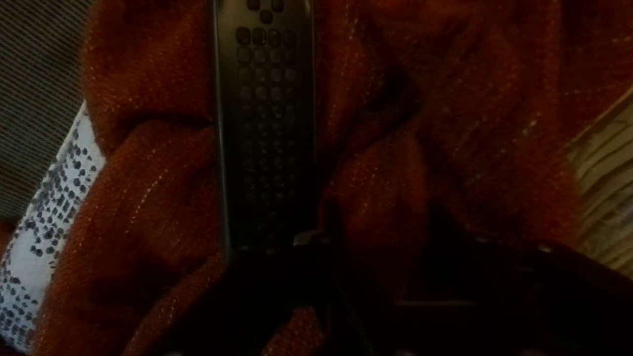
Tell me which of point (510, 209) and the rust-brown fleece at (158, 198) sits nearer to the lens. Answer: Point (510, 209).
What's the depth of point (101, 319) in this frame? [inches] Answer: Around 8.7 inches.
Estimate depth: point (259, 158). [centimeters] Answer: Around 16.2 centimeters.
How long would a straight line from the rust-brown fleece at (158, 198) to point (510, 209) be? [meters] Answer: Around 0.164 meters.
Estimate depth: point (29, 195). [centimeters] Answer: Around 39.5 centimeters.
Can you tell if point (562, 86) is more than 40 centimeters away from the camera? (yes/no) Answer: No.
